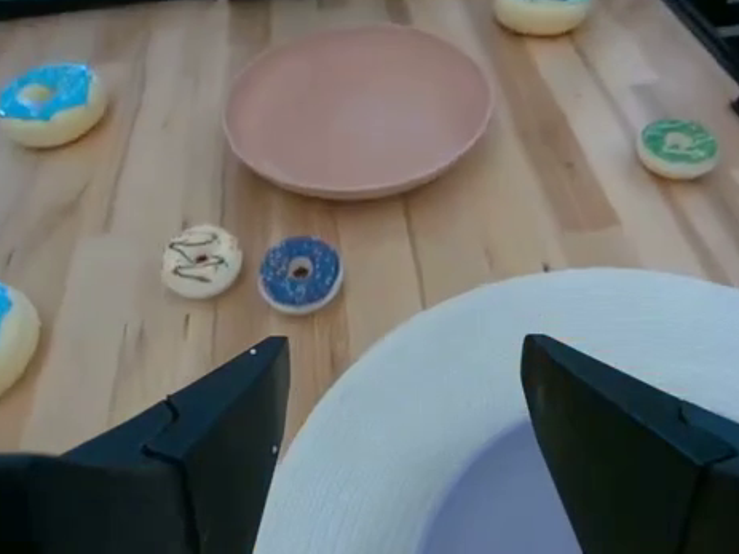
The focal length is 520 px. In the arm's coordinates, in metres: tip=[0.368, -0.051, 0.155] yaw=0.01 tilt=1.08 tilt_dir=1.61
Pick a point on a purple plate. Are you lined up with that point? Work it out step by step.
Purple plate: at (498, 516)
Spot straight below the gripper: (409, 549)
Offset right in the picture: about 0.039 m
Offset up in the picture: about 0.010 m
Picture right, in the arm's axes = (cos(yaw), sin(yaw)) = (cos(0.01), sin(0.01)) = (1.000, 0.010)
Picture up, in the arm's axes = (-sin(yaw), cos(yaw)) = (-0.010, 1.000)
Move = offset right * picture right + offset up * picture up = 0.039 * (1.000, 0.010) + 0.010 * (-0.010, 1.000) = (0.039, 0.010) m
New position = tip + move = (0.368, -0.051) + (0.039, 0.010) = (0.407, -0.041) m
Distance to move = sqrt(0.039^2 + 0.010^2) = 0.040 m
Lined up (within 0.02 m)? 0.040 >= 0.02, so no
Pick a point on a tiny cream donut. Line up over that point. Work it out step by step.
Tiny cream donut: at (541, 5)
Spot straight below the gripper: (409, 549)
Offset right in the picture: about 0.135 m
Offset up in the picture: about 0.389 m
Picture right, in the arm's axes = (cos(yaw), sin(yaw)) = (cos(0.01), sin(0.01)) = (1.000, 0.010)
Picture up, in the arm's axes = (-sin(yaw), cos(yaw)) = (-0.010, 1.000)
Move = offset right * picture right + offset up * picture up = 0.135 * (1.000, 0.010) + 0.389 * (-0.010, 1.000) = (0.131, 0.390) m
New position = tip + move = (0.368, -0.051) + (0.131, 0.390) = (0.499, 0.339) m
Distance to move = sqrt(0.131^2 + 0.390^2) = 0.411 m
Lined up before moving (within 0.02 m)? 0.411 >= 0.02, so no
